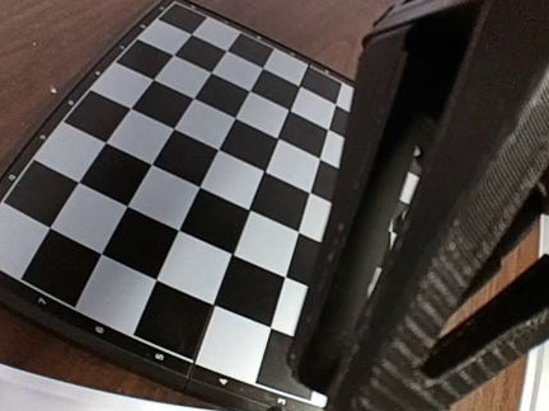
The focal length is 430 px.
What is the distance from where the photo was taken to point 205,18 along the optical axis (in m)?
0.332

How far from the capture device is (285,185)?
272 mm

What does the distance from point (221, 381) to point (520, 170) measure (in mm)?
182

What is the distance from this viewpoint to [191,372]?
0.195 metres

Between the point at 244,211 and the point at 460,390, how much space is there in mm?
195

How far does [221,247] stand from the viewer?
0.771 ft

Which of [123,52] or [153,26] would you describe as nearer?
[123,52]

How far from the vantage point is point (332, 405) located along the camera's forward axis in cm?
6.5

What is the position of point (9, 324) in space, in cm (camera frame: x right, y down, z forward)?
(-13.7, 6.0, 18.6)

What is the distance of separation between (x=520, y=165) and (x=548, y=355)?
34.7 centimetres

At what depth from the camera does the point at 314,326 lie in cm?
8.2

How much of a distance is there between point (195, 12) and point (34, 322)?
0.269 meters

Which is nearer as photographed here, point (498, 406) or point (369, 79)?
point (369, 79)

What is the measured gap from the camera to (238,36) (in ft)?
1.098

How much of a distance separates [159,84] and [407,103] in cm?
22.7

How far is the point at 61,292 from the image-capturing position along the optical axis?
191 mm

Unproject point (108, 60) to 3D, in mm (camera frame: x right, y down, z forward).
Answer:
(-117, -100, 273)

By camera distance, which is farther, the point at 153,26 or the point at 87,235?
the point at 153,26

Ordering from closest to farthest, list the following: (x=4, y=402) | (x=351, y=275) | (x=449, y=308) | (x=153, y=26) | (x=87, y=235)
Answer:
(x=449, y=308), (x=351, y=275), (x=4, y=402), (x=87, y=235), (x=153, y=26)

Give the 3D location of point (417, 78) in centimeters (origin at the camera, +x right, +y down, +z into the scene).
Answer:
(3.1, -2.8, 8.7)

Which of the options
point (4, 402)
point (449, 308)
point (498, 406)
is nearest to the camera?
point (449, 308)

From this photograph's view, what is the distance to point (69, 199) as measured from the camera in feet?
0.708

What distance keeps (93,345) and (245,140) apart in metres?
0.159
